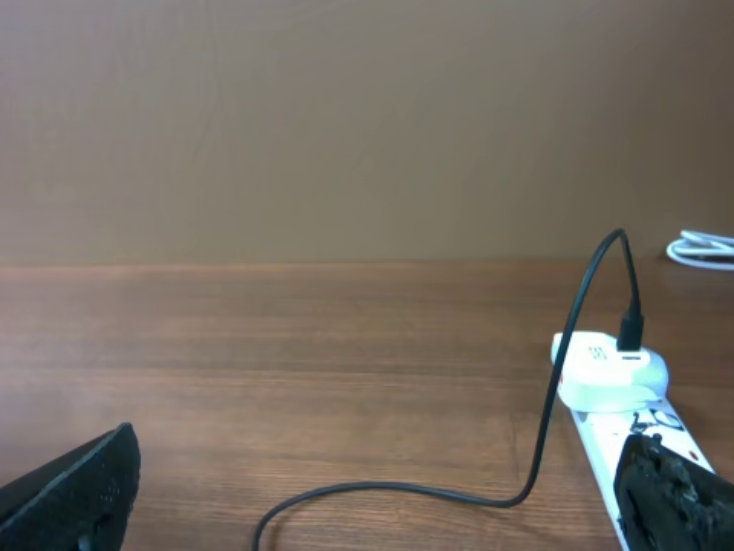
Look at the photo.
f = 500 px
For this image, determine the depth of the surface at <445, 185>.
That's 0.601 m.
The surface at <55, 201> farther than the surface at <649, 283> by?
Roughly 0.099 m.
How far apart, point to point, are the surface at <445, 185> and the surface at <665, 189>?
approx 0.263 m
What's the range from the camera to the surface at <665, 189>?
0.582 m.
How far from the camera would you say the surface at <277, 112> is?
Depth: 0.577 m.
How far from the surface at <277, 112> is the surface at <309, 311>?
Just about 0.235 m.
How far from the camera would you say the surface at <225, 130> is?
The camera is 0.591 m from the surface at <225, 130>.
